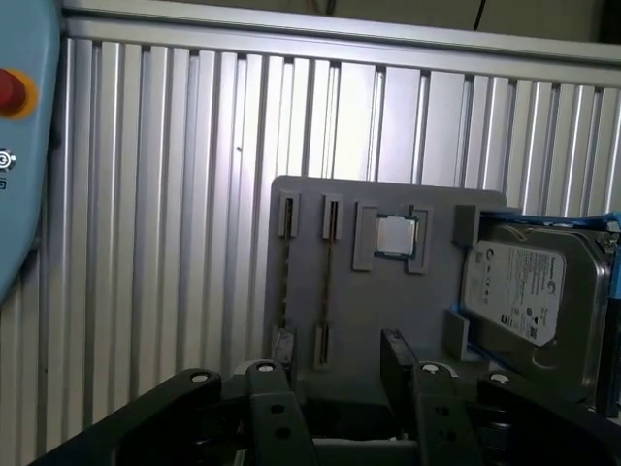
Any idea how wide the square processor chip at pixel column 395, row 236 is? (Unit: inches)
1.3 inches
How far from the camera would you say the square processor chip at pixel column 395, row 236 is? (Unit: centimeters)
32.4 centimeters
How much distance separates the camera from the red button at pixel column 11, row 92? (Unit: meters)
0.269 meters
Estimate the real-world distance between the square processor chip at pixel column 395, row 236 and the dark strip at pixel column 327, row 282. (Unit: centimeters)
6.9 centimeters
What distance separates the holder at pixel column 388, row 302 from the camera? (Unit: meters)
0.337 meters
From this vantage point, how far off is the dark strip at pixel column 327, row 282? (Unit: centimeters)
33.0 centimeters
